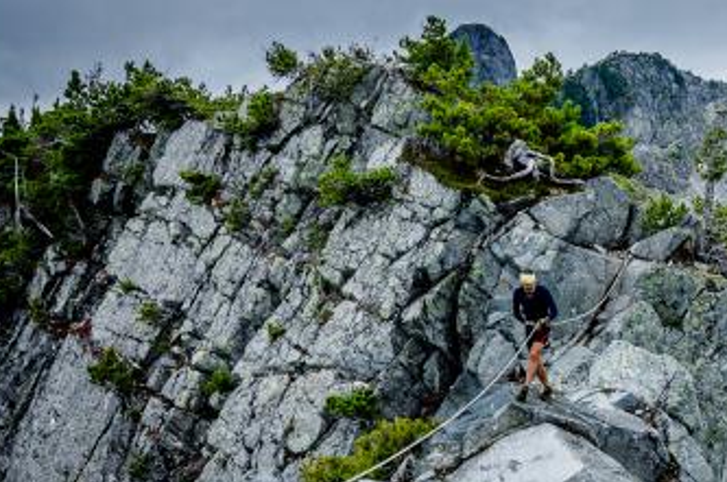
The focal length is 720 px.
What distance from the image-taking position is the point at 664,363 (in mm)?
17433

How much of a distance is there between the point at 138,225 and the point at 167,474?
12.9m

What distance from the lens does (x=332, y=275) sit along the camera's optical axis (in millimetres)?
27616

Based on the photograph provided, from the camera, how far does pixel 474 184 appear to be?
26.1 metres

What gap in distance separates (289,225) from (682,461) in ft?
63.8

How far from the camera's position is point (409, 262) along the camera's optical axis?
25613mm

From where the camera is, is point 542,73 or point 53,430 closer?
point 542,73

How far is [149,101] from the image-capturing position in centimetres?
3937

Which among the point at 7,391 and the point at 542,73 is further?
the point at 7,391

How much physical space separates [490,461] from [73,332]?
26.5 metres

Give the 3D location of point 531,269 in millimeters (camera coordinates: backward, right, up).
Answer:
(-22600, 5386, -890)

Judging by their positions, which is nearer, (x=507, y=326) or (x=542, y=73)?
(x=507, y=326)

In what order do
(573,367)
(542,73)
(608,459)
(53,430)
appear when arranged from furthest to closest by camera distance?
1. (53,430)
2. (542,73)
3. (573,367)
4. (608,459)

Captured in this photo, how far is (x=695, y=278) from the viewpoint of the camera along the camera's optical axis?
21214 mm

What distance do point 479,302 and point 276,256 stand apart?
1025 centimetres

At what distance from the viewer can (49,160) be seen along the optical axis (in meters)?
42.3

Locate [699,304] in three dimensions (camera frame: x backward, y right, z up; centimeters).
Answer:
(-2094, 1042, -190)

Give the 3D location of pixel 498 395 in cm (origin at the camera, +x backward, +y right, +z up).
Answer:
(-1566, 302, -347)

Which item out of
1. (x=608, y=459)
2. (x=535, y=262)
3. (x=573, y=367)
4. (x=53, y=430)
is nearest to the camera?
(x=608, y=459)

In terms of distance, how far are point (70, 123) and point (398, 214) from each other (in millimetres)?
23630

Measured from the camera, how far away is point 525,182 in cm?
2572

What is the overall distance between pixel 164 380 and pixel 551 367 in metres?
17.2

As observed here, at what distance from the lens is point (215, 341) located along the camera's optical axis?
98.8ft
